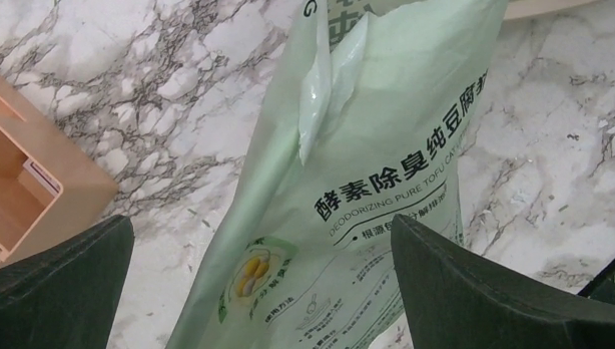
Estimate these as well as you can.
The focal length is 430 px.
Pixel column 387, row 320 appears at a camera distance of 28.6 cm.
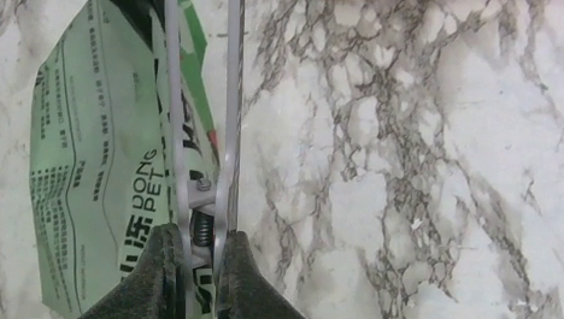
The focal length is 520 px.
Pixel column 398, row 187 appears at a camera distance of 38.6 cm.
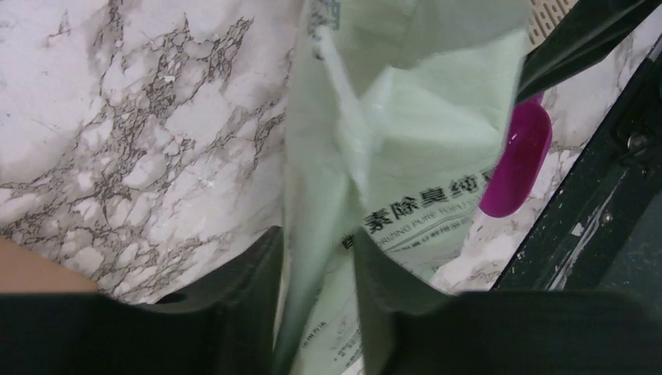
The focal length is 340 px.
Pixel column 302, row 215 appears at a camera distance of 13.3 cm.
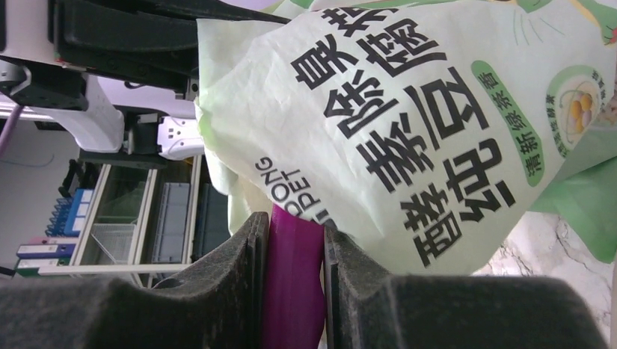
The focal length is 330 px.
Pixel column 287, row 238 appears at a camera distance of 11.0 cm.
